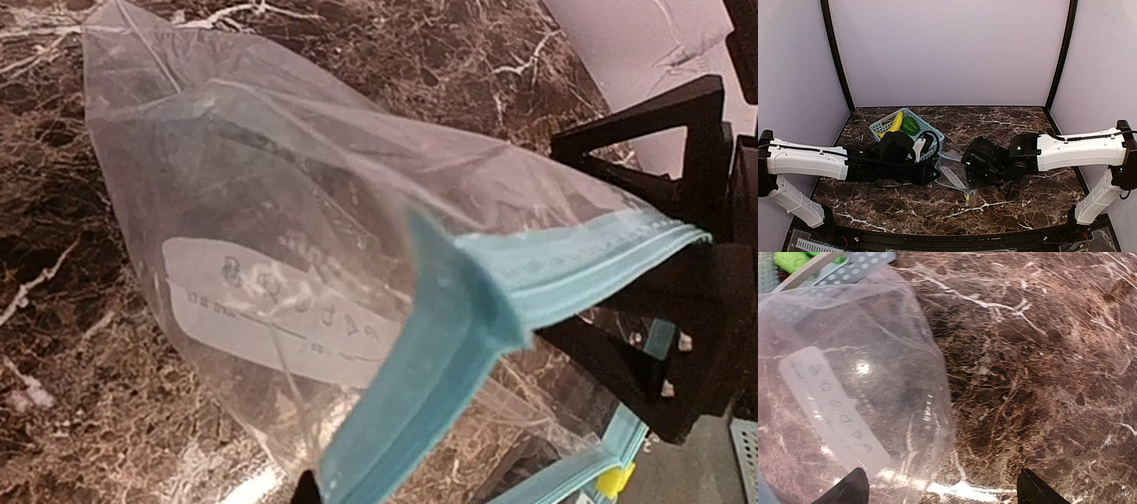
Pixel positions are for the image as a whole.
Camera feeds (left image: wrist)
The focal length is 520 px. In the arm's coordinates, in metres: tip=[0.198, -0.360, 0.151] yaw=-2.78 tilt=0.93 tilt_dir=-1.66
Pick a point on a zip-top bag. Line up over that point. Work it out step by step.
Zip-top bag: pixel (284, 201)
Where the gripper would land: (170, 445)
Offset right in the picture ≈ 0.047 m
Offset up in the picture ≈ 0.118 m
Picture right, in the arm's axes = (cos(yaw), sin(yaw)) = (cos(-2.78), sin(-2.78)) = (-0.935, -0.354)
Picture up, in the arm's axes = (-sin(yaw), cos(yaw)) = (0.354, -0.935)
Move = offset right × picture right + offset up × picture up = 0.047 × (-0.935, -0.354) + 0.118 × (0.354, -0.935) = (-0.002, -0.127) m
Target = tip + move = (0.198, -0.360) + (-0.002, -0.127) = (0.196, -0.487) m
Distance to move = √((-0.002)² + (-0.127)²) = 0.127 m
Lined up before the move (within 0.02 m)? 0.127 ≥ 0.02, so no
